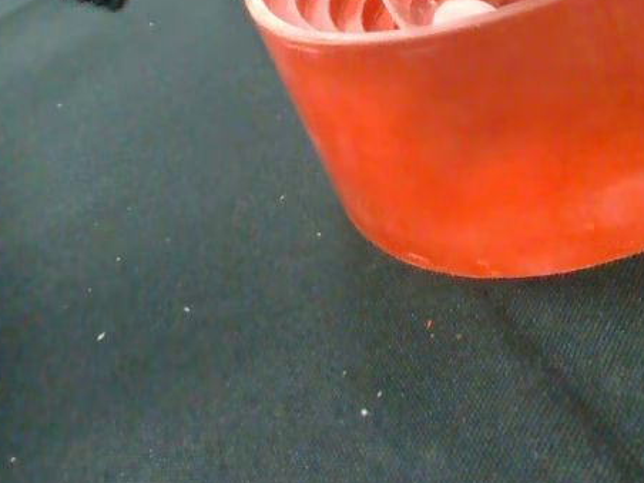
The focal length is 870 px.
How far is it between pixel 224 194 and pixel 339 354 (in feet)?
0.220

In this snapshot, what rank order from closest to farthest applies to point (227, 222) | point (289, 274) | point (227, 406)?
point (227, 406) < point (289, 274) < point (227, 222)

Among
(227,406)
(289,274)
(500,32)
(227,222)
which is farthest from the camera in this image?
(227,222)

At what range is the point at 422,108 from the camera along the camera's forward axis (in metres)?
0.132

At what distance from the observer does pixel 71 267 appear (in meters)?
0.207

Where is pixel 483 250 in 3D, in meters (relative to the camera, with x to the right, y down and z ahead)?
(0.028, 0.001, 0.149)

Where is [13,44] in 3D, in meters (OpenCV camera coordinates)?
(-0.122, -0.078, 0.345)

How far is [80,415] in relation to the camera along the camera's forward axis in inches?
6.55

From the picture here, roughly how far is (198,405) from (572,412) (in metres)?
0.065

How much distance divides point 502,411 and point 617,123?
0.046 m

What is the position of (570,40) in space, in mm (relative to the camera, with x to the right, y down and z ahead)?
(34, -28, 120)

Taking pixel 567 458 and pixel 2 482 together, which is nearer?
pixel 567 458

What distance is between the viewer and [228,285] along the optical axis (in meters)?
0.179

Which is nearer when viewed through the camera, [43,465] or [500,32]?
[500,32]

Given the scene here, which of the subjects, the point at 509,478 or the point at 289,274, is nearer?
the point at 509,478

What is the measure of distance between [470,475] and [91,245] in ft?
0.390

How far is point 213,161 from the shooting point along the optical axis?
8.65 inches

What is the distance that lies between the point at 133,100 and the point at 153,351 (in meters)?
0.116

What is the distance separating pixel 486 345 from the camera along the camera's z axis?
0.468 ft

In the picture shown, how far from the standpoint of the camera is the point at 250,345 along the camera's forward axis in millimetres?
163

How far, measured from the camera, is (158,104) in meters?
0.257

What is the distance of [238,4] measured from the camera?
292mm
